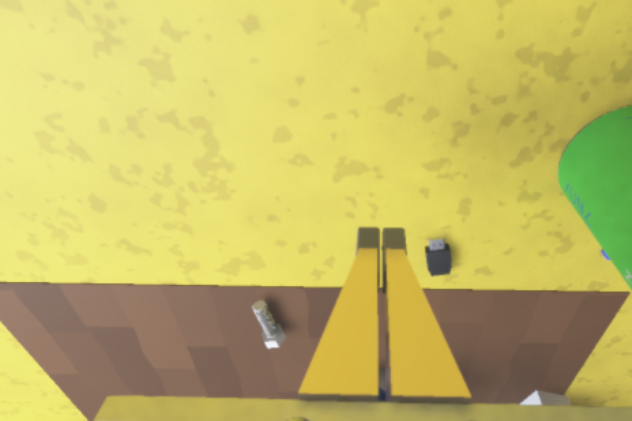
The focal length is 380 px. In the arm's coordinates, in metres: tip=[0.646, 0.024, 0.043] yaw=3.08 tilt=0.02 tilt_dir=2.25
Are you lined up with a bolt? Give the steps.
Bolt: at (269, 324)
Going straight down, the gripper lands at: (378, 165)
Error right in the image ≈ -0.062 m
Error up in the image ≈ -0.108 m
Image right, in the arm's axes = (cos(yaw), sin(yaw)) = (cos(3.08), sin(3.08)) = (-0.998, 0.062)
Image up, in the arm's axes = (-sin(yaw), cos(yaw)) = (-0.062, -0.998)
Move = error right · image right + error up · image up = -0.062 · (-0.998, 0.062) + (-0.108) · (-0.062, -0.998) = (0.069, 0.104) m
Goal = tip + move = (0.646, 0.024) + (0.069, 0.104) = (0.715, 0.128) m
Length of the move = √(0.069² + 0.104²) = 0.125 m
Lined up (within 0.02 m)? 0.125 ≥ 0.02, so no
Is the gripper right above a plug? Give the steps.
Plug: at (437, 256)
Going straight down, the gripper lands at: (378, 165)
Error right in the image ≈ 0.033 m
Error up in the image ≈ -0.053 m
Image right, in the arm's axes = (cos(yaw), sin(yaw)) = (cos(3.08), sin(3.08)) = (-0.998, 0.062)
Image up, in the arm's axes = (-sin(yaw), cos(yaw)) = (-0.062, -0.998)
Move = error right · image right + error up · image up = 0.033 · (-0.998, 0.062) + (-0.053) · (-0.062, -0.998) = (-0.030, 0.055) m
Goal = tip + move = (0.646, 0.024) + (-0.030, 0.055) = (0.616, 0.079) m
Length of the move = √((-0.030)² + 0.055²) = 0.063 m
Lined up (within 0.02 m)? 0.063 ≥ 0.02, so no
